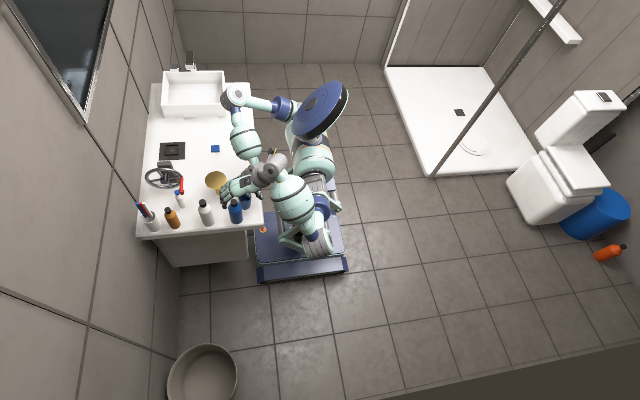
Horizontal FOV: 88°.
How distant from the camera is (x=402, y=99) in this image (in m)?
3.43

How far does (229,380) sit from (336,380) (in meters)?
0.67

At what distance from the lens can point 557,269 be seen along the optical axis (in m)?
2.75

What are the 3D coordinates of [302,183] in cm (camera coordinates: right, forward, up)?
(-5.1, 97.0, 4.8)

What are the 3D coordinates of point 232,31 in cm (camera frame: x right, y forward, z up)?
(-84.5, 319.2, 162.8)

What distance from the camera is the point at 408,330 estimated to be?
232.7 cm

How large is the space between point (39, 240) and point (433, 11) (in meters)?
3.66

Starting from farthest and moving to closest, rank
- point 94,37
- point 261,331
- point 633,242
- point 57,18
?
point 633,242 → point 261,331 → point 94,37 → point 57,18

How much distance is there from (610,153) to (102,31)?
3721mm

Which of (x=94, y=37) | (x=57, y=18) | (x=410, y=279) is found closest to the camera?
(x=57, y=18)

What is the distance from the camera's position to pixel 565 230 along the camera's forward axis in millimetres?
2946

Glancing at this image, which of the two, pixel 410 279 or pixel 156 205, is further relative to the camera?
pixel 410 279

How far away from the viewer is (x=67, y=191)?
972 mm

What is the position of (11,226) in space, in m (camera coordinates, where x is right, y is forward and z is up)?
(-0.686, 0.734, -0.059)

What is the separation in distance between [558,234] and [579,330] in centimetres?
82.1

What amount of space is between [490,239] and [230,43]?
3.05 meters

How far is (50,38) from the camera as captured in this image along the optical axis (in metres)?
0.92

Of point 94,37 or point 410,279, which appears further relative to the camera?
point 410,279

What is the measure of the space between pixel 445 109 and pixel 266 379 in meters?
2.98

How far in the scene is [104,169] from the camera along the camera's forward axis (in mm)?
1235

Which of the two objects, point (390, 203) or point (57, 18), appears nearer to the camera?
point (57, 18)

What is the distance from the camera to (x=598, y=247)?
2919mm

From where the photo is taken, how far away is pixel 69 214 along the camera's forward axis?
972 millimetres
